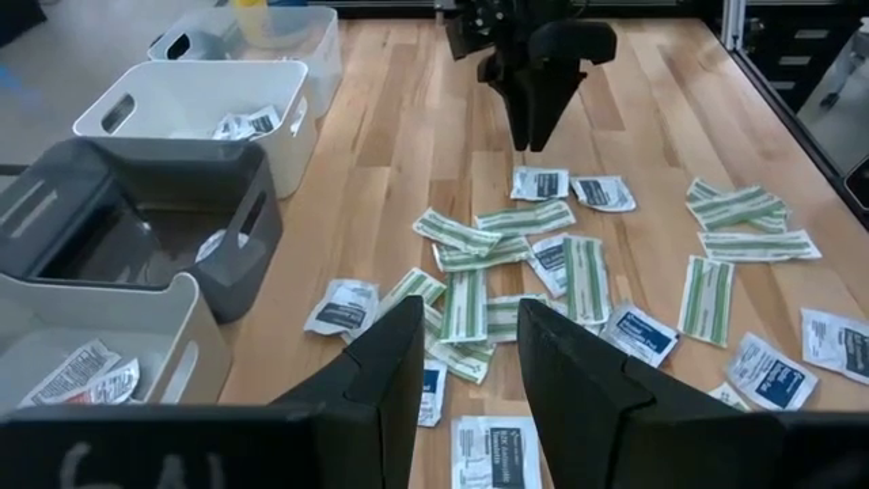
Measured along the approach axis, the fingertips are short of the white packet at 774,381 by 15.9 centimeters.
I need to move sideways to line up with the green-and-white bandage strip at 535,219, and the move is 8.1 centimeters right.
Laterally, the white packet at 774,381 lies away from the gripper tips by 22.6 centimeters right.
Measured in the wrist cam image, the white packet at 774,381's vertical distance from the end effector's aim line is 13.6 centimeters down.
